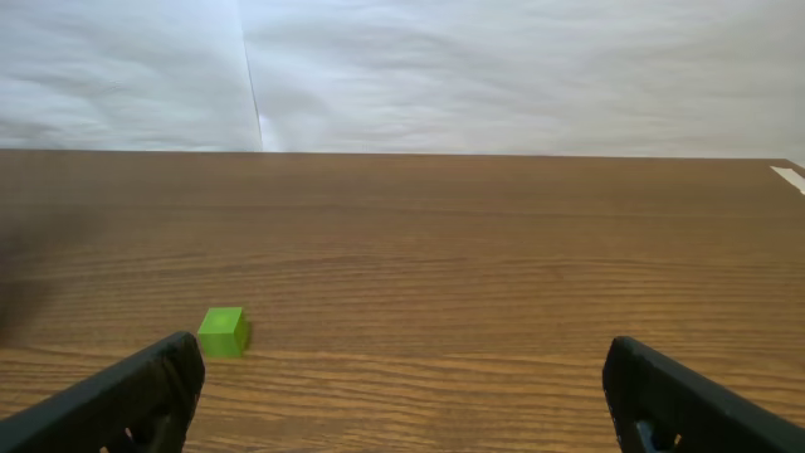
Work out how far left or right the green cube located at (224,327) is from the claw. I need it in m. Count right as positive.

-0.138

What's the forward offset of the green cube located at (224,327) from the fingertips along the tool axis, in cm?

13.1

